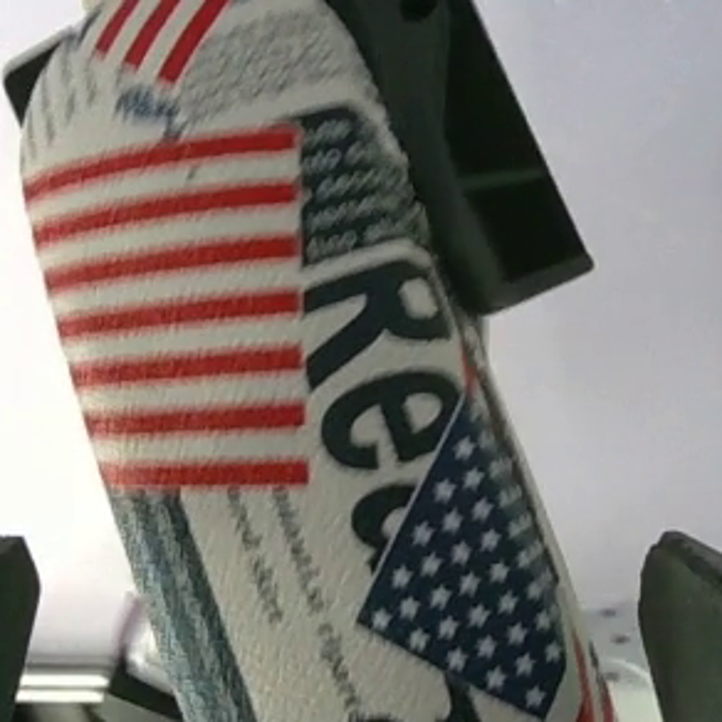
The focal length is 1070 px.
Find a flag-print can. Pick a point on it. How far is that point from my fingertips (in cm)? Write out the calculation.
Where the fingertips would meet: pixel (333, 549), depth ~ 14.9 cm
Flag-print can: pixel (339, 542), depth ~ 14.5 cm
Ahead = object depth - fingertip depth = 14.5 - 14.9 = -0.4 cm
Right of the fingertips ~ 0.1 cm
Down from the fingertips ~ -0.1 cm
Distance = sqrt(ahead**2 + right**2 + down**2) = sqrt((-0.4)**2 + 0.1**2 + (-0.1)**2) = 0.4 cm
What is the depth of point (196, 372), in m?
0.152
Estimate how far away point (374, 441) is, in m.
0.145
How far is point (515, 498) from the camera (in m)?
0.148
